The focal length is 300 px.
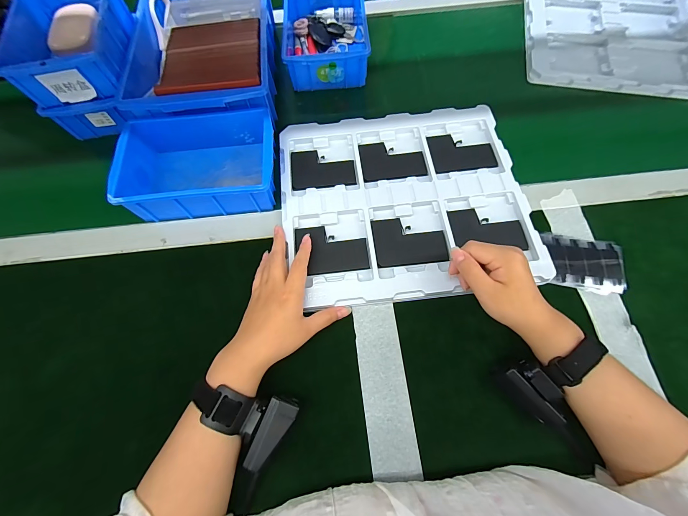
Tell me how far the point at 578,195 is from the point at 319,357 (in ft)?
1.369

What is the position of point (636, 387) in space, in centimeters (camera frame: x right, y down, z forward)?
(27.4, 12.2, 28.1)

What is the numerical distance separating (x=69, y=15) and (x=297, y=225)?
1.606ft

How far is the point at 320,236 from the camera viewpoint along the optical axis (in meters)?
0.394

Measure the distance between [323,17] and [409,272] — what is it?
0.514m

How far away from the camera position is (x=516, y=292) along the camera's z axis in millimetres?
291

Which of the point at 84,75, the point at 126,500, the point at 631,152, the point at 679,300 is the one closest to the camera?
the point at 126,500

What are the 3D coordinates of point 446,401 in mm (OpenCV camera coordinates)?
(114, 159, 333)

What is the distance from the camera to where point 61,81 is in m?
0.412

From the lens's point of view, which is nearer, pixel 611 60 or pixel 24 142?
pixel 611 60

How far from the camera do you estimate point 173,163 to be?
1.517 ft

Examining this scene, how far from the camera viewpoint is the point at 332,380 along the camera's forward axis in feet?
1.114

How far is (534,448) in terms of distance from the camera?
0.298m

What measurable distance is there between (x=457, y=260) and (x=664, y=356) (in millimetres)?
275

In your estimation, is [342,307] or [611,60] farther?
[611,60]

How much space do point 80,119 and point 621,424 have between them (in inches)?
30.61

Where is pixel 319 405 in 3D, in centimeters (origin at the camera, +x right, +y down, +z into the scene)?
(-2.7, 16.4, 33.4)

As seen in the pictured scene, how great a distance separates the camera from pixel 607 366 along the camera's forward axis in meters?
0.289

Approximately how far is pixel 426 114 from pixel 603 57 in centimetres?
34.5

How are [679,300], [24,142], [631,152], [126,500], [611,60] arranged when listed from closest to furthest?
[126,500], [679,300], [611,60], [631,152], [24,142]

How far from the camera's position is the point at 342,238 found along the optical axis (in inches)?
15.46

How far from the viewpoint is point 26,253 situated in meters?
0.417

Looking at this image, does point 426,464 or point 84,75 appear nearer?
point 426,464
